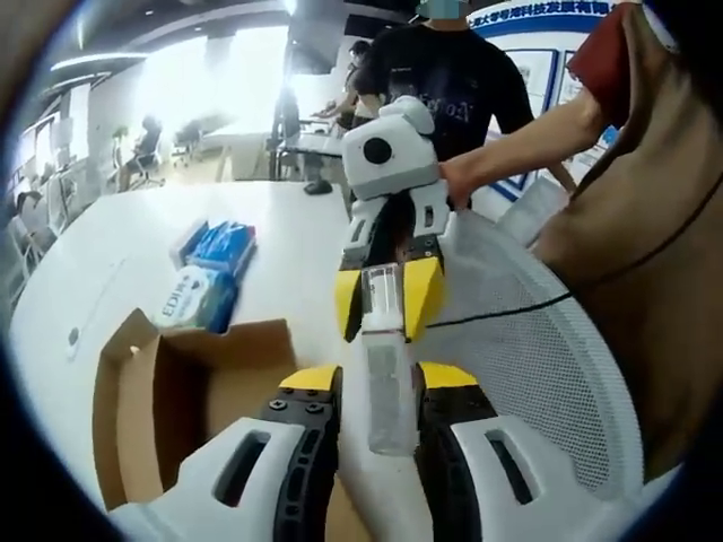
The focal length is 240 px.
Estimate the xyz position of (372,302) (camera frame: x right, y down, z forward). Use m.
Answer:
(0.000, 0.023, 0.138)

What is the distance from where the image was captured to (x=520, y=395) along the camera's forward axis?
0.572ft

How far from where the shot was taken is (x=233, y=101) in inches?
124.66

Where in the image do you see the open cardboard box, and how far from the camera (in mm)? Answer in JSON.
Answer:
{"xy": [193, 395], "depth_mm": 191}

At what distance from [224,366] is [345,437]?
0.553ft

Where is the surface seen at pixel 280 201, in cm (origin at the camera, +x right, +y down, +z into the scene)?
(-26.2, -17.6, 64.2)

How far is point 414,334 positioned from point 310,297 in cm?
28.7

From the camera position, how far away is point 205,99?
2.825 meters

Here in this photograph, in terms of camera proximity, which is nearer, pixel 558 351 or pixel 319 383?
pixel 319 383

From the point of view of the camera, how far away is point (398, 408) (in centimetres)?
10.6

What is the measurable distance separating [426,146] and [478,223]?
0.471 ft

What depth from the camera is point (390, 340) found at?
121 millimetres

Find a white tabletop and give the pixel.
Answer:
(136,243)

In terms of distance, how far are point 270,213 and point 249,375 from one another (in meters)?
0.437

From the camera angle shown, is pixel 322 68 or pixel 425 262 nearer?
pixel 425 262

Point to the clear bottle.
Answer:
[383, 360]

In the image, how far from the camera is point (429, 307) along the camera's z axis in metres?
0.130

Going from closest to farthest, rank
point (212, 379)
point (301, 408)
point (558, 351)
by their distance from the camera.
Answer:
point (301, 408) < point (558, 351) < point (212, 379)

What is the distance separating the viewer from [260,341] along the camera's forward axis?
233 millimetres

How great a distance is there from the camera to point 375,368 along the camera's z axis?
115mm
